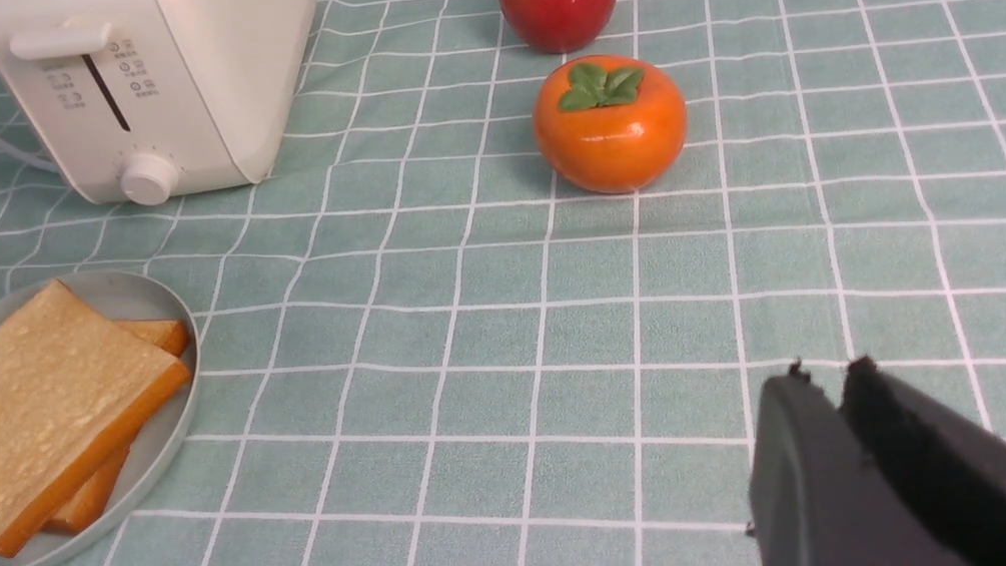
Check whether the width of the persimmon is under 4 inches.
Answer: Yes.
